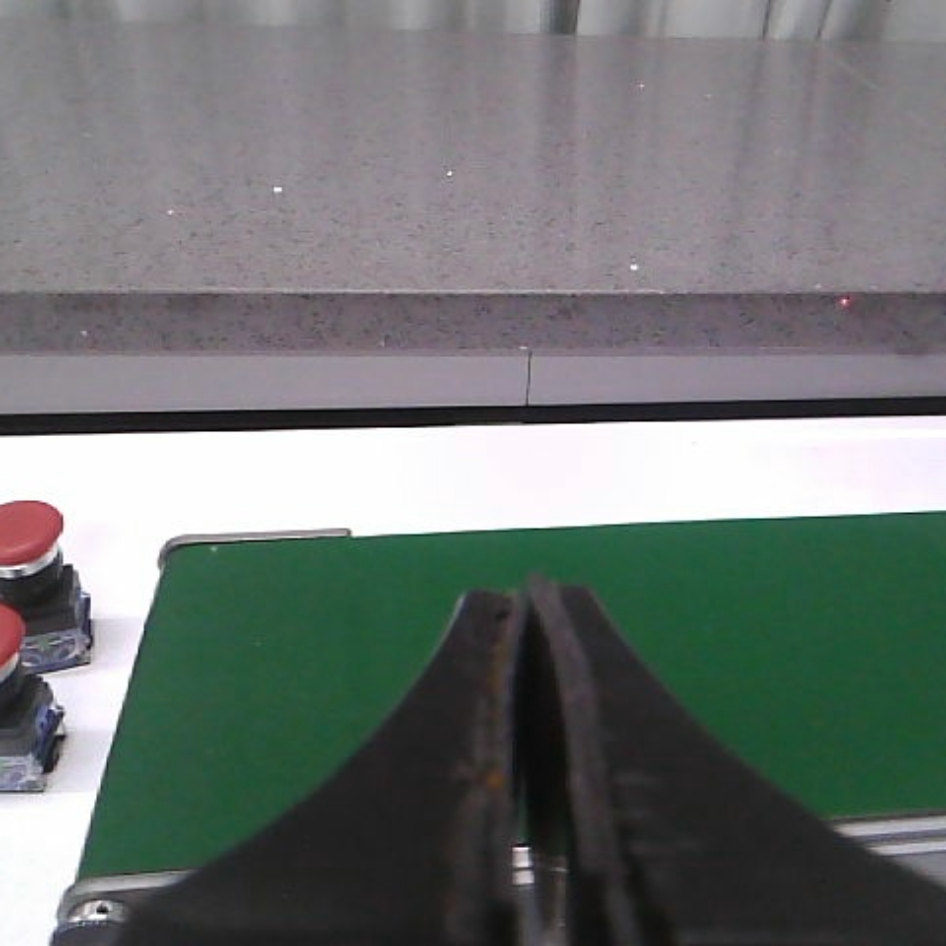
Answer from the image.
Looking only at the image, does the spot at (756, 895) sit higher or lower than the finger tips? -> lower
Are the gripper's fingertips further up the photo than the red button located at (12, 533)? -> no
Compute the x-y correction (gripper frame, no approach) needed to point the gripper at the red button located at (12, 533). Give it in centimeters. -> left: 20.7 centimeters, down: 11.0 centimeters
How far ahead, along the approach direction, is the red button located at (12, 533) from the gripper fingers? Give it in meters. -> approximately 0.273 meters
